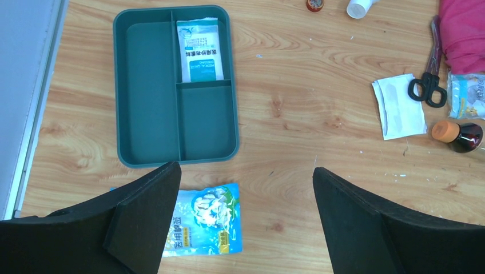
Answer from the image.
If this photo were rotated 180 degrees, which side of the white packet at pixel x=197, y=31 would the brown bottle at pixel x=462, y=135 be on: left or right?
Answer:
Left.
With image x growing to the right, if the target is the brown bottle at pixel x=462, y=135 and the gripper is at the white packet at pixel x=197, y=31, is the error (target x minus gripper x) positive or negative?
Answer:
Positive.
If y counts upward from the bottom of the image, does max(y of the brown bottle at pixel x=462, y=135, y of the white packet at pixel x=197, y=31) equal the y of the brown bottle at pixel x=462, y=135?
Answer:
No.
